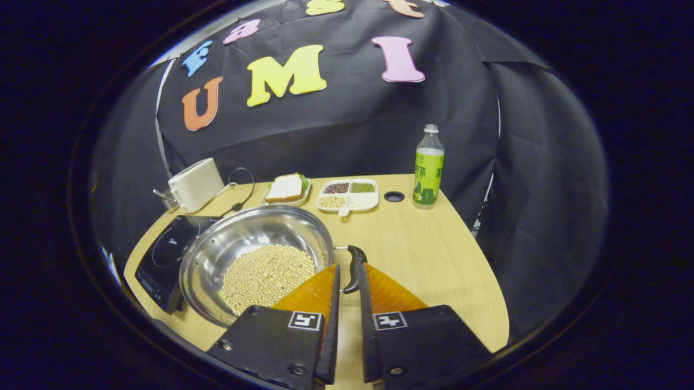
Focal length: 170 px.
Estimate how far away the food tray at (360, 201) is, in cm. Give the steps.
Physical size ≈ 16.5 cm
Edge pixels: (317, 199), (378, 194)
Size in pixels = √((378 - 317)² + (199 - 194)²) = 61 px
Distance = focal length × physical size / size in pixels = 170 × 16.5 / 61 = 46.0 cm
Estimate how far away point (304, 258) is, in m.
0.271
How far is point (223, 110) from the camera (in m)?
0.560
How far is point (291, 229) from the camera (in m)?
0.302
